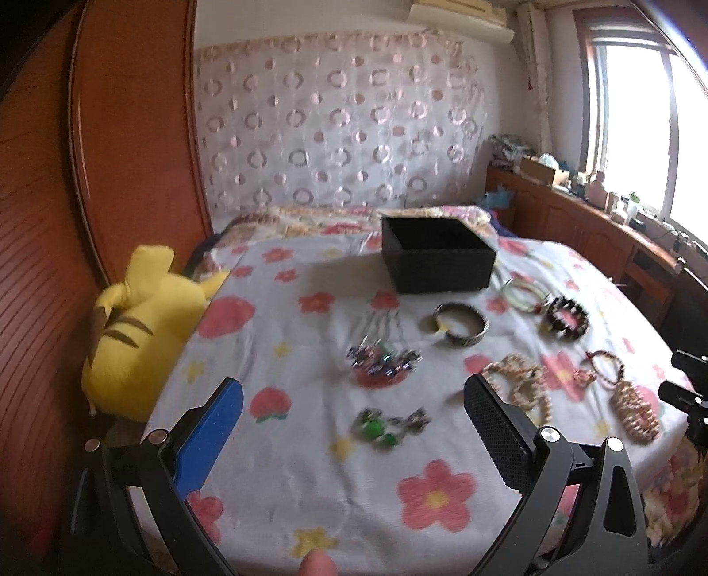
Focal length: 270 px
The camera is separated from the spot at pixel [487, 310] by 0.30 meters.
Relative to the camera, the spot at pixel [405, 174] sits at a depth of 2.00 meters.
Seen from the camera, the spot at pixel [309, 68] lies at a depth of 1.43 meters.
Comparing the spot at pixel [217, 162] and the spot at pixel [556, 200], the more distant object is the spot at pixel [217, 162].
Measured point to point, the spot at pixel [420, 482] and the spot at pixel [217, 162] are 2.32 meters apart.
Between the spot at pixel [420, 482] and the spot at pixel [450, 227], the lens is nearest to the spot at pixel [420, 482].
